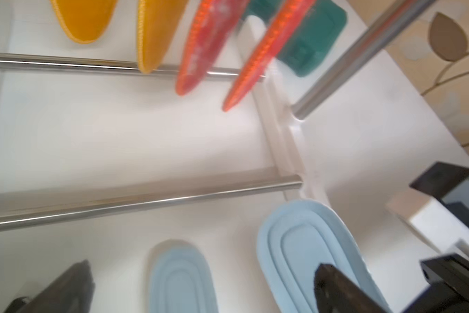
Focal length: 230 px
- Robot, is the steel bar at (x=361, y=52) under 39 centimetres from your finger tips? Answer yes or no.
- Yes
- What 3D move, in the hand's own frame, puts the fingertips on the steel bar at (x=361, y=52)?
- 15.0 centimetres right, then 6.1 centimetres up, then 17.3 centimetres forward
